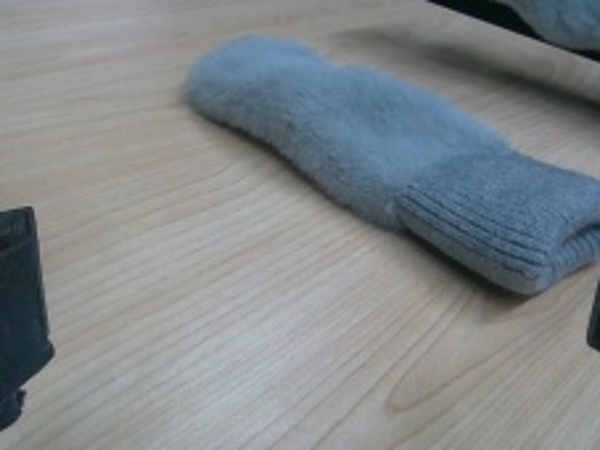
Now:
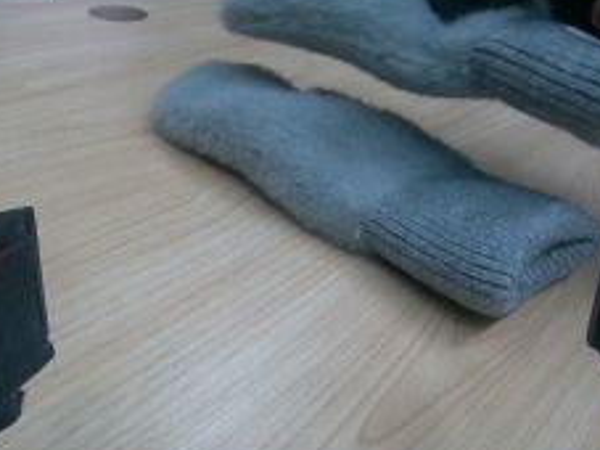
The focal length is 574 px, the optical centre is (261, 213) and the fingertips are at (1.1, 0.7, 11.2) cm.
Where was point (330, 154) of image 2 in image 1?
[363, 129]
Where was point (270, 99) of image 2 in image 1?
[305, 74]
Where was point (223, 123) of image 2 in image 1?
[257, 96]
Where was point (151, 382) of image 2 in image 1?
[183, 342]
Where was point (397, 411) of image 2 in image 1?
[426, 381]
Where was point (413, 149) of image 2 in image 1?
[448, 127]
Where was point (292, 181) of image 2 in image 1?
[324, 154]
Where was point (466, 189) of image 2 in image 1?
[501, 167]
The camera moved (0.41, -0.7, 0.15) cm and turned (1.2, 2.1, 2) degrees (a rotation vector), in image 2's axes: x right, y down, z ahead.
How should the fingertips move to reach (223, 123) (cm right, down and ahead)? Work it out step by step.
Same point in image 1: (257, 96)
Lens distortion: small
With the camera's turn undone = (257, 96) rotated by (-1.2, -2.1, -2) degrees = (232, 109)
Shift in y = 109 - 123 = -14 px
Pixels from centre = 109 - 213 = -104 px
Depth = (focal length * move down - pixels from centre * move ahead) / shift = (574 * (-0.7) - (-104) * 0.15) / (-14) = (-401.8 - (-15.6)) / (-14) = -386.2 / (-14) = 27.6 cm
Right of the camera = (x - centre x) * depth / focal length = (223 - 261) * 27.6 / 574 = -1.8 cm
Down from the camera = (y - centre y) * depth / focal length = (123 - 213) * 27.6 / 574 = -4.3 cm
From the fingertips = (right, down, depth) - fingertips = (-1.8, -4.3, 27.6) - (1.1, 0.7, 11.2) = (-2.9, -5.0, 16.4) cm
Is that point where the fingertips would close? no
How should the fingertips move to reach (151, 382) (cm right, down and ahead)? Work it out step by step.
Same point in image 1: (183, 342)
Lens distortion: small
With the camera's turn undone = (183, 342) rotated by (-1.2, -2.1, -2) degrees = (166, 358)
Shift in y = 358 - 382 = -24 px
Pixels from centre = 358 - 213 = 145 px
Depth = (focal length * move down - pixels from centre * move ahead) / shift = (574 * (-0.7) - 145 * 0.15) / (-24) = (-401.8 - 21.75) / (-24) = -423.55 / (-24) = 17.6 cm
Right of the camera = (x - centre x) * depth / focal length = (151 - 261) * 17.6 / 574 = -3.4 cm
Down from the camera = (y - centre y) * depth / focal length = (382 - 213) * 17.6 / 574 = 5.2 cm
From the fingertips = (right, down, depth) - fingertips = (-3.4, 5.2, 17.6) - (1.1, 0.7, 11.2) = (-4.5, 4.5, 6.4) cm
Is that point where the fingertips would close? no
